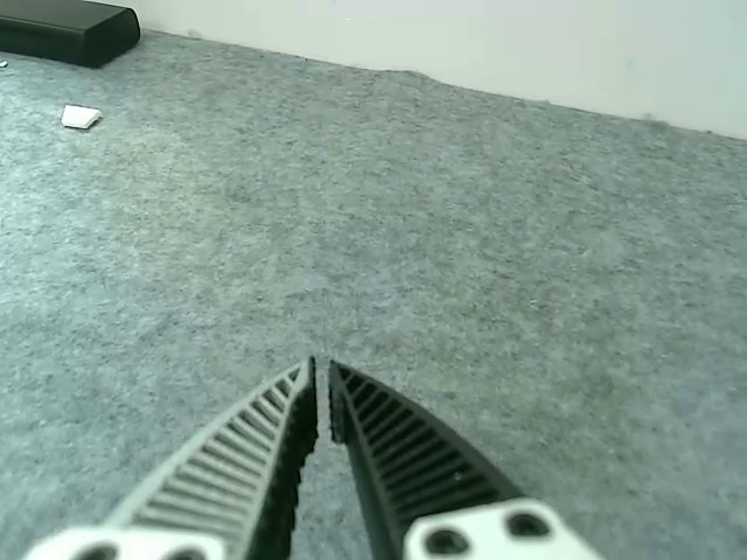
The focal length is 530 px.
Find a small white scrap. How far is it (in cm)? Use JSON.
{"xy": [79, 116], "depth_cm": 31.0}
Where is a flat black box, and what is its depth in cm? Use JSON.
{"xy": [64, 29], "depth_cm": 33.2}
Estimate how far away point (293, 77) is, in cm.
36.5
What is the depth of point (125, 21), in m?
0.36
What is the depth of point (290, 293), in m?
0.24
